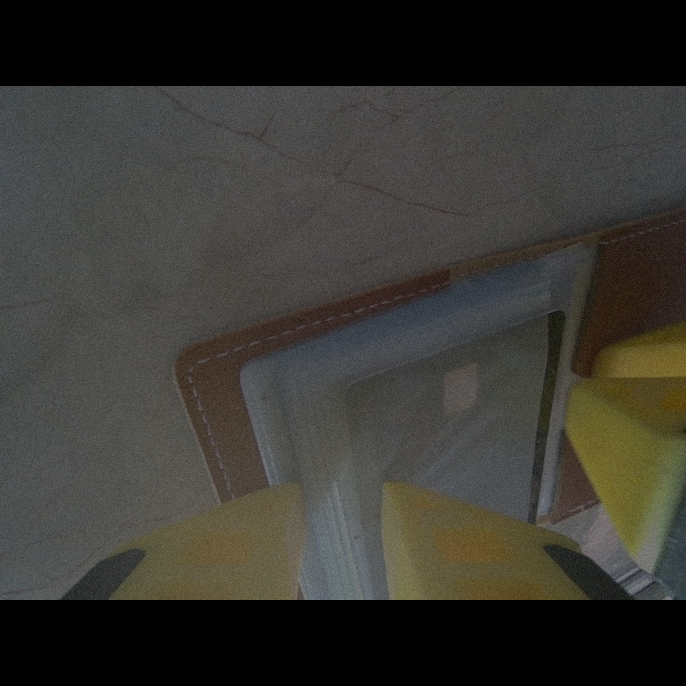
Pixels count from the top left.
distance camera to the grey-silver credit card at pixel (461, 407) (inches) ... 4
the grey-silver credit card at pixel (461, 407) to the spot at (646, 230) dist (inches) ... 3
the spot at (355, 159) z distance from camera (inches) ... 3
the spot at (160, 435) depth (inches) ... 3
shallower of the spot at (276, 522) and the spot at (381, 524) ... spot at (276, 522)
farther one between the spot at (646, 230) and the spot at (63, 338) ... spot at (646, 230)
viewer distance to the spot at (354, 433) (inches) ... 3
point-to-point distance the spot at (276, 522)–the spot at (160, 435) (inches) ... 1
